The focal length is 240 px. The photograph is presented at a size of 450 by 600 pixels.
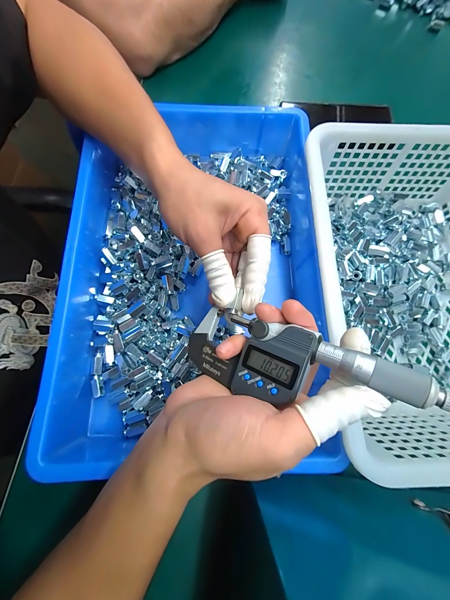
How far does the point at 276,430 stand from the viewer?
112 mm

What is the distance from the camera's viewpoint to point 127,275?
257mm

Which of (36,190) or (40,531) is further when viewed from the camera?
(36,190)

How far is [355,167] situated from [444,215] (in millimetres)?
144

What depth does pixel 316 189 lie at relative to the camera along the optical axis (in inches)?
8.87

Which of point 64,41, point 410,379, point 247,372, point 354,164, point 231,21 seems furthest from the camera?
point 231,21

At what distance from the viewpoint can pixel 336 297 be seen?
195 millimetres

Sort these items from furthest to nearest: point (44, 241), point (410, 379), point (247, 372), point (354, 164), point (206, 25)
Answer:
point (206, 25) > point (44, 241) > point (354, 164) > point (247, 372) > point (410, 379)

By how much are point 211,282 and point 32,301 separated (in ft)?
0.85

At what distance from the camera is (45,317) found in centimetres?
31.3

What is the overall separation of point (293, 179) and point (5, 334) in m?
0.39

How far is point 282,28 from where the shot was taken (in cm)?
41.6

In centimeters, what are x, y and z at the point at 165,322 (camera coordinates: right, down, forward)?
(-6.5, 2.4, 25.7)

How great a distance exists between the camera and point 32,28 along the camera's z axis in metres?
0.20

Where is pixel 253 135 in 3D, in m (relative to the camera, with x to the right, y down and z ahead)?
(0.037, -0.209, 0.303)

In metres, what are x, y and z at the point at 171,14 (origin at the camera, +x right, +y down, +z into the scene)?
(-0.071, -0.380, 0.317)

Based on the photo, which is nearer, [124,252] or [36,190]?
[124,252]

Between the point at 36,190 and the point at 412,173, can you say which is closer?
the point at 412,173

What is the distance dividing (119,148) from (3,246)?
0.544ft

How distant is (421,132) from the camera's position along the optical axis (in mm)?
245

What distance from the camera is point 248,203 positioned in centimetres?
17.6

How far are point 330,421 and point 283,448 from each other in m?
0.03

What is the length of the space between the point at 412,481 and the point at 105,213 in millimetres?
367
